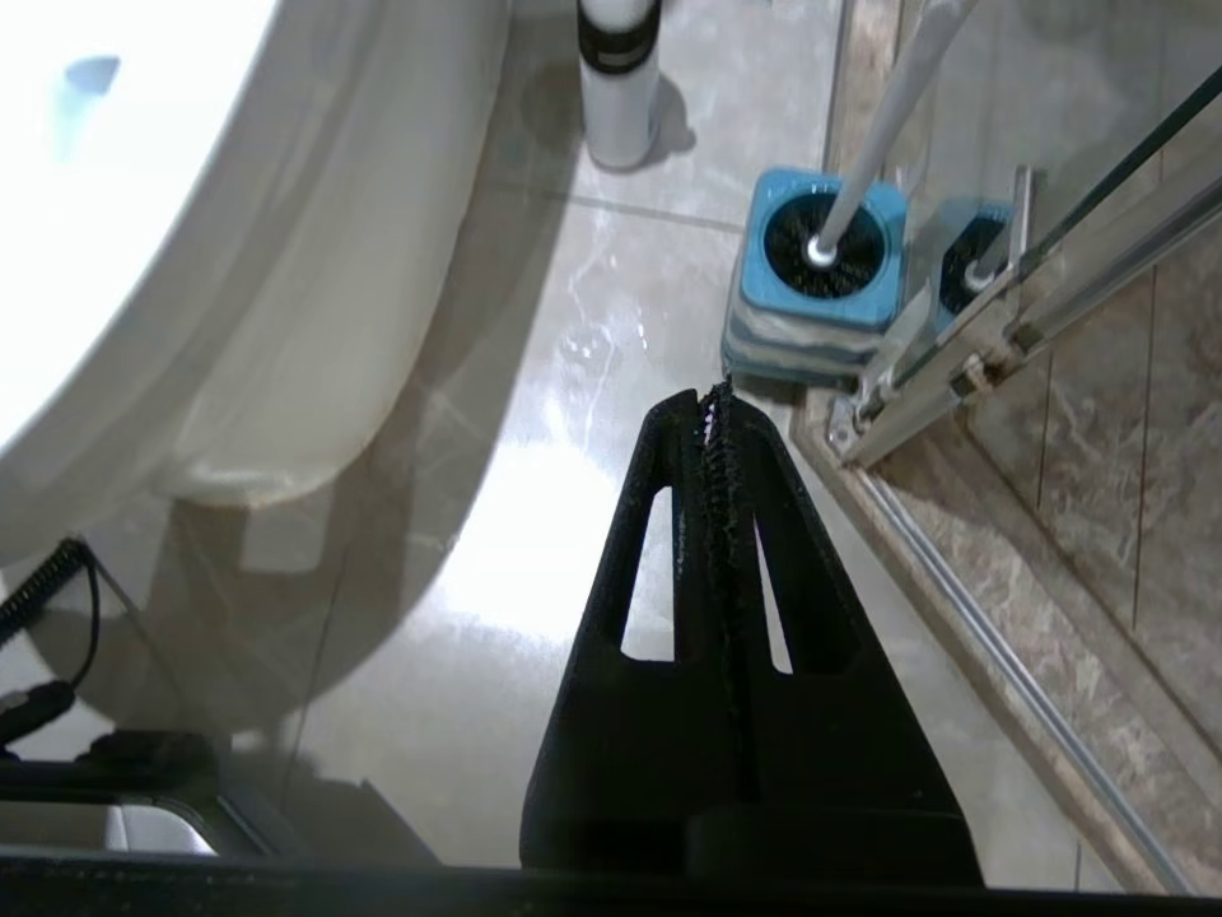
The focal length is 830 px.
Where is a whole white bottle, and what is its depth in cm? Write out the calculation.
Pixel: (611, 78)
Edges: (582, 84), (657, 84)
Apparent size = 657 − 582 = 75 px
Actual size ≈ 5.5 cm
Depth = focal length × actual size ÷ apparent size = 830 × 5.5 ÷ 75 = 60.9 cm
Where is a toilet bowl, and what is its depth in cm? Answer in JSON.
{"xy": [136, 189], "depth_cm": 27.9}
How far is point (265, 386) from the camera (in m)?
0.47
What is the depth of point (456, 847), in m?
0.60
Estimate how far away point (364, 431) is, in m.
0.64
